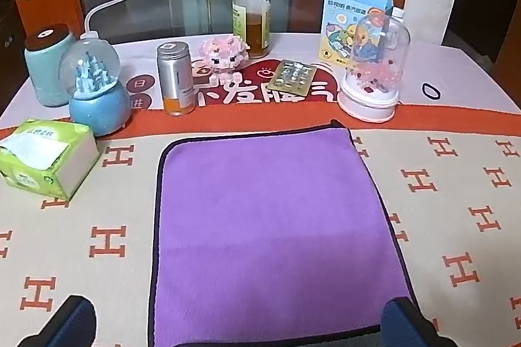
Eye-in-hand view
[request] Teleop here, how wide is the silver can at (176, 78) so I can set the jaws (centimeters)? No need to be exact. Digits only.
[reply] 5
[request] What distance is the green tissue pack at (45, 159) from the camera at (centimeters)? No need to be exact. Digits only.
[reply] 41
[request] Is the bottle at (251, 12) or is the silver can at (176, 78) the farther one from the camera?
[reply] bottle
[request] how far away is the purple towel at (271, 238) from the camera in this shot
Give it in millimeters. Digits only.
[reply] 401
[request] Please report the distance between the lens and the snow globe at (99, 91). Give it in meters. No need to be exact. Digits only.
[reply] 0.48
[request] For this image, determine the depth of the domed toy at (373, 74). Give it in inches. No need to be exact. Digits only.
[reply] 19
